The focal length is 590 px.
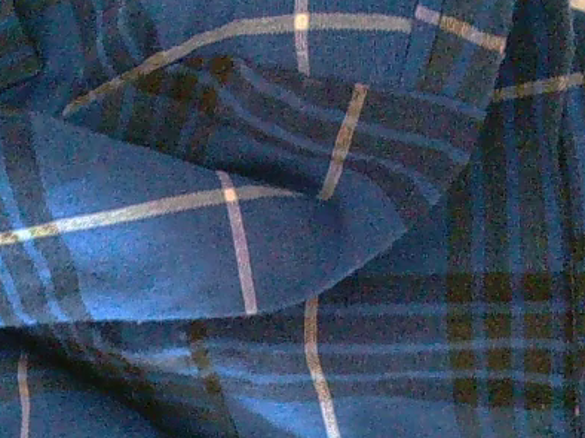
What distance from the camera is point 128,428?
7.50 inches

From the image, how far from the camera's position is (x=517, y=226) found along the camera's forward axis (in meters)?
0.14

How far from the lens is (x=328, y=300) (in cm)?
16.3

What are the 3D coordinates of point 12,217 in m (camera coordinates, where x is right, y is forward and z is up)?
(-0.070, 0.142, 0.000)

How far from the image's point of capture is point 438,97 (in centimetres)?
13.4

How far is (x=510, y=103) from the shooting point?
0.15 meters

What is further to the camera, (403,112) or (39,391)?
(39,391)

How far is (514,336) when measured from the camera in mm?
147

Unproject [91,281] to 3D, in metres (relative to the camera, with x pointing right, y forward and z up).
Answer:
(-0.051, 0.146, -0.016)

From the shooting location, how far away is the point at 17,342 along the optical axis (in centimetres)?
20.5

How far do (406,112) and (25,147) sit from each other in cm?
9.2

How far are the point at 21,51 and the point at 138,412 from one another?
0.12 m

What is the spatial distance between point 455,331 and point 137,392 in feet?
0.36

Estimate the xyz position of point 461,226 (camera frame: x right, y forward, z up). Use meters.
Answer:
(0.043, 0.151, -0.002)

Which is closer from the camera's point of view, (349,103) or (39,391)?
(349,103)

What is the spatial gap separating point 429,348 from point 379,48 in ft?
0.25

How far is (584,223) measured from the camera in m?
0.14

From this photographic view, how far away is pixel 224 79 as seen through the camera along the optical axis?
15.4cm

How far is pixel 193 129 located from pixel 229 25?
0.100ft

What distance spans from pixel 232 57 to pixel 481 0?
60 mm
